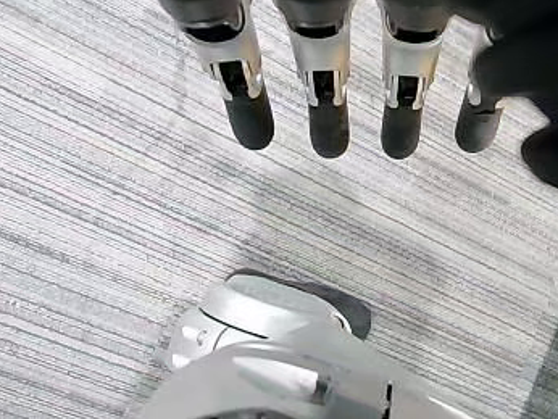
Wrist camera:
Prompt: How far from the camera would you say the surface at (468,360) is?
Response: about 58 cm

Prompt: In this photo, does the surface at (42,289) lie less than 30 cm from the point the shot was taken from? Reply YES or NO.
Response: NO

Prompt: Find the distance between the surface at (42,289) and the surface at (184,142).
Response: about 21 cm

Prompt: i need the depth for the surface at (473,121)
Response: about 16 cm

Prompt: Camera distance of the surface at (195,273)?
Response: about 57 cm

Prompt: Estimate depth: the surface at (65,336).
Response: about 56 cm

